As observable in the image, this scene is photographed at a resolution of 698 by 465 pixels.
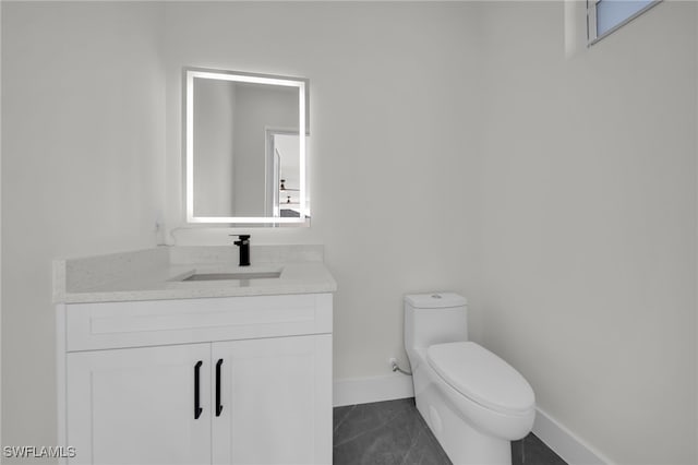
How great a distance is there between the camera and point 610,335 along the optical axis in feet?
3.71

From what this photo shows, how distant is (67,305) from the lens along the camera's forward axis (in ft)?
2.83

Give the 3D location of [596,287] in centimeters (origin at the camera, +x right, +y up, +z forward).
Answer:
(103, -23, 118)

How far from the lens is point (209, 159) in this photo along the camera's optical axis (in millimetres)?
1599

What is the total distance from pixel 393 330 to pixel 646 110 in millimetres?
1493

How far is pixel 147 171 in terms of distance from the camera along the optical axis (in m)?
1.35

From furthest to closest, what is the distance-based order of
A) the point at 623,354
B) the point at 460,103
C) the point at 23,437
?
the point at 460,103, the point at 623,354, the point at 23,437

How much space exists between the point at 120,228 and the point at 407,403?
1.74 metres

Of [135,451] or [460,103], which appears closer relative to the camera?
[135,451]

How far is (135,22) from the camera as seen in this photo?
49.1 inches

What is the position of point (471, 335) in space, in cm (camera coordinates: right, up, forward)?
(80, -67, 186)

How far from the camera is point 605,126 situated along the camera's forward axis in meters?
1.14

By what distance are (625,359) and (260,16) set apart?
234 cm

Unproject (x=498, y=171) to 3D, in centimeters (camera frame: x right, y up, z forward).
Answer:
(91, 37, 172)

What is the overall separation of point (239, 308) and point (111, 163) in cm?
78

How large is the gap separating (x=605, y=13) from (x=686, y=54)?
0.49 meters

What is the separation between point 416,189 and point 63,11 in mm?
1651

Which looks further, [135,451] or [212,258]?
[212,258]

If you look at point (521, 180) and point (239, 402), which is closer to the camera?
point (239, 402)

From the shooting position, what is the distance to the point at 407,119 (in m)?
1.77

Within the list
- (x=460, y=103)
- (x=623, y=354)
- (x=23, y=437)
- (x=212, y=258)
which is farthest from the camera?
(x=460, y=103)

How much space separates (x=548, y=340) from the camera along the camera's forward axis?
1394 mm

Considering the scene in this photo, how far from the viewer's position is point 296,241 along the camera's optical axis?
1643mm
